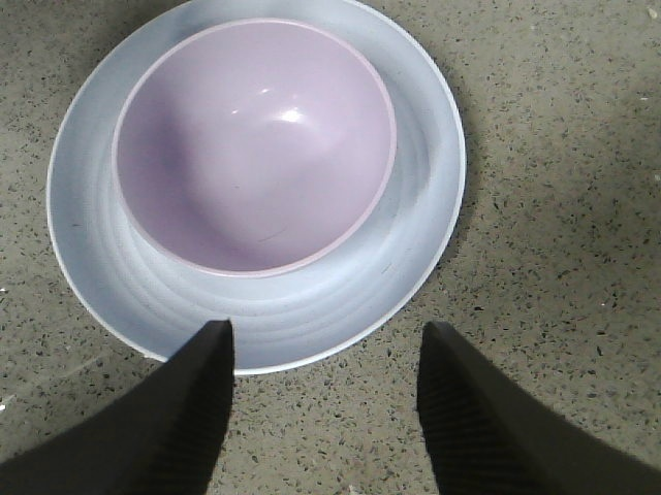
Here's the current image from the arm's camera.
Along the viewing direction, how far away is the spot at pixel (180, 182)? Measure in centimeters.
26.7 cm
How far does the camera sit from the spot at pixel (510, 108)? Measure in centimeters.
29.1 cm
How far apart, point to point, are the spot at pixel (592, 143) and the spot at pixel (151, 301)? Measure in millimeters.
246 mm
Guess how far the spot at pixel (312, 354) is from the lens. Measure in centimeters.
22.8 cm
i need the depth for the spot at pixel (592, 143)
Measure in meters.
0.279 m
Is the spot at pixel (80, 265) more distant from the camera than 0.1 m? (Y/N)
Y
